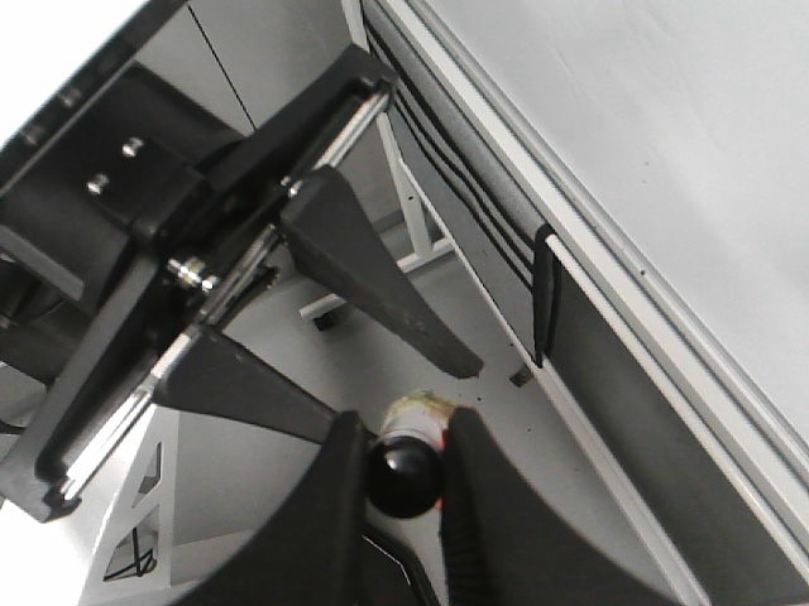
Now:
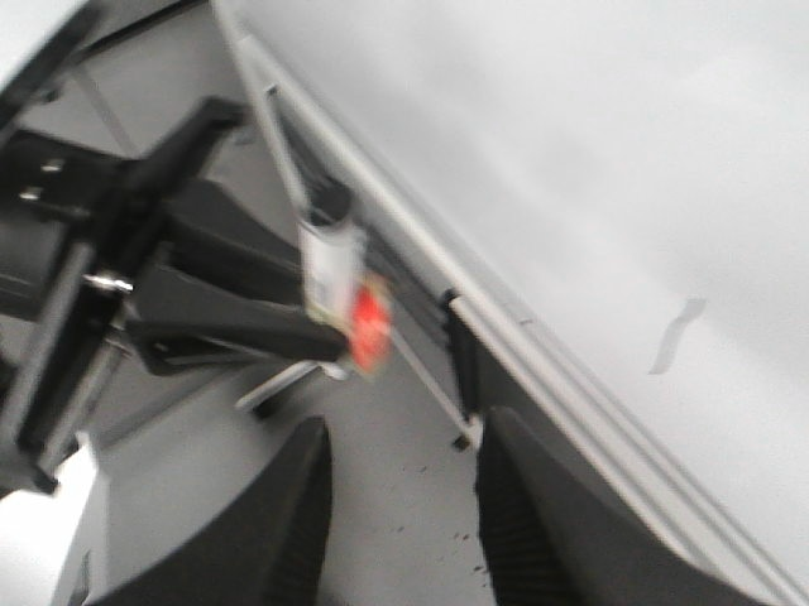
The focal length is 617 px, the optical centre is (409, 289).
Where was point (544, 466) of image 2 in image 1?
on the gripper
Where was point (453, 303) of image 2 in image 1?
[545, 241]
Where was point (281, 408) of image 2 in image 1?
[341, 323]
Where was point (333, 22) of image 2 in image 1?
out of view
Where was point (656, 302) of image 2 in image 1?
out of view
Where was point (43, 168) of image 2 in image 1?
moved
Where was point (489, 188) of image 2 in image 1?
[625, 116]
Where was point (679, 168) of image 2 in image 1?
out of view
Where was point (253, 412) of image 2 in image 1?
[314, 322]
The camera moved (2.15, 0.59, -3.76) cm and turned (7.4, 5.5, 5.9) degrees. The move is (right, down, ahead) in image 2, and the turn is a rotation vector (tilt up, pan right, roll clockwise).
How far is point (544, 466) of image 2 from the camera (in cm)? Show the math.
In image 1: it moves with the camera, so can't triangulate
Depth by eye ≈ 9.0 cm
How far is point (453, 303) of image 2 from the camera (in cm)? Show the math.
In image 1: (545, 241)
Lens distortion: small
Without the rotation = (545, 241) rotated by (-7.4, -5.5, -5.9) degrees = (482, 310)
Shift in x = 482 - 453 = 29 px
Pixels from centre = 482 - 409 = 73 px
Depth = (focal length * move right - pixels from centre * move ahead) / shift = (617 * 2.15 - 73 * (-3.76)) / 29 = (1326.55 - (-274.48)) / 29 = 1601.03 / 29 = 55.2 cm
